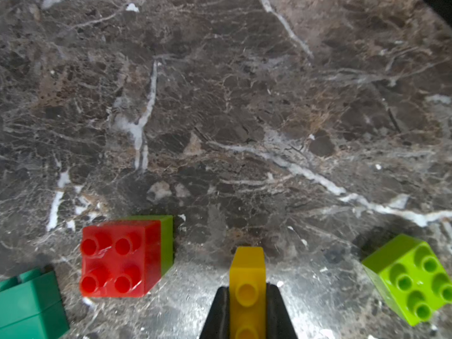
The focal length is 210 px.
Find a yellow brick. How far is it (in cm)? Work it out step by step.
Position in the image: (247, 272)
Opposite edges: (229, 300), (266, 300)
Span in pixels = 266 - 229 = 37 px
True span ~ 1.4 cm
Depth = focal length * true span / span in pixels = 210 * 1.4 / 37 = 7.9 cm
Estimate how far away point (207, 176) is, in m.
0.14
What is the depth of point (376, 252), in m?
0.13
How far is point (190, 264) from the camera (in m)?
0.14
